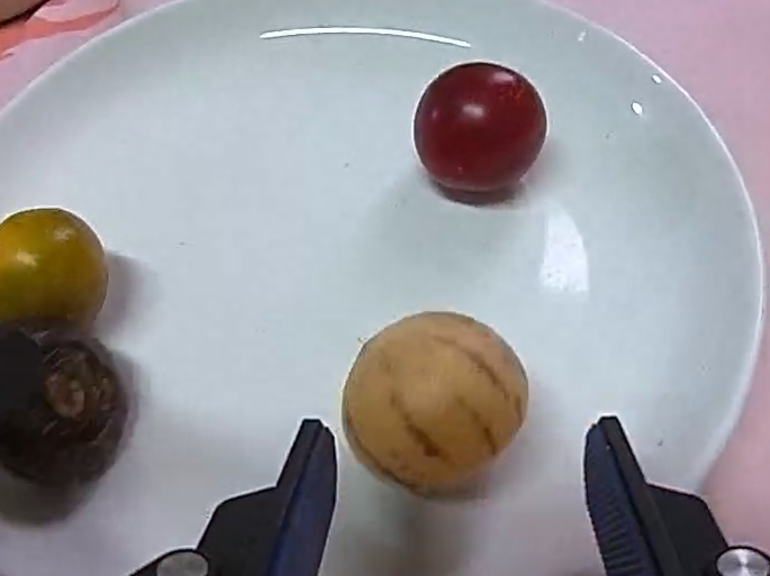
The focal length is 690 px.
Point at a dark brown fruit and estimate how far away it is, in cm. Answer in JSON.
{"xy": [71, 393], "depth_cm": 14.5}
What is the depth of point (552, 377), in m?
0.180
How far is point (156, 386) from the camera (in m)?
0.176
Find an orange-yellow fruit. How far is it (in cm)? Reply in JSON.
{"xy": [39, 266], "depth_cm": 15.7}
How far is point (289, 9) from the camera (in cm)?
25.8
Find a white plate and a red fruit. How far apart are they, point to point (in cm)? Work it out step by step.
White plate: pixel (207, 112), depth ~ 24.3 cm
Red fruit: pixel (479, 130), depth ~ 19.9 cm
Difference in the image plane ~ 10.3 cm
Depth difference = 24.3 - 19.9 = 4.4 cm
Straight-line distance = sqrt(difference in the image plane**2 + depth difference**2) = sqrt(10.3**2 + 4.4**2) = 11.2 cm
